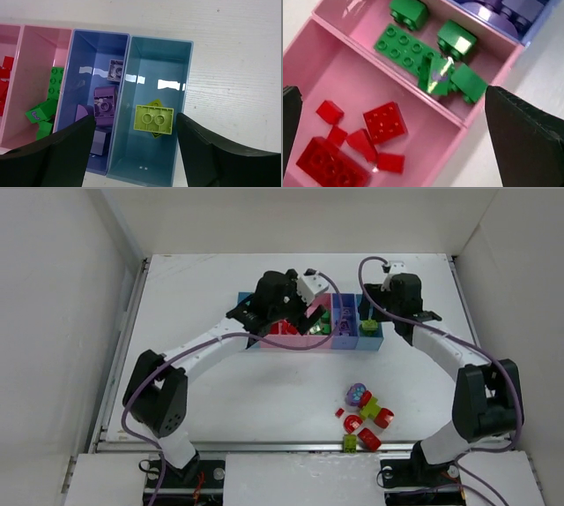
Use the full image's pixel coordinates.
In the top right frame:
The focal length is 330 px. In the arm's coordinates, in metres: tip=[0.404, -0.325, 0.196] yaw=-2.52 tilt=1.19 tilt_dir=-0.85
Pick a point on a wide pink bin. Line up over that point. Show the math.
Wide pink bin: at (350, 78)
Spot straight below the gripper: (440, 124)
Offset right in the picture ≈ -0.090 m
Offset up in the picture ≈ 0.049 m
Picture right, in the arm's axes = (cos(yaw), sin(yaw)) = (cos(-2.52), sin(-2.52)) = (-0.813, -0.582)
Picture up, in the arm's axes = (-sin(yaw), cos(yaw)) = (0.582, -0.813)
Move = offset right × picture right + offset up × picture up = -0.090 × (-0.813, -0.582) + 0.049 × (0.582, -0.813) = (0.102, 0.013) m
Goal = tip + move = (0.404, -0.325) + (0.102, 0.013) = (0.506, -0.312) m
Distance to move = √(0.102² + 0.013²) = 0.103 m
Lined up before moving (within 0.02 m)? 0.103 ≥ 0.02, so no
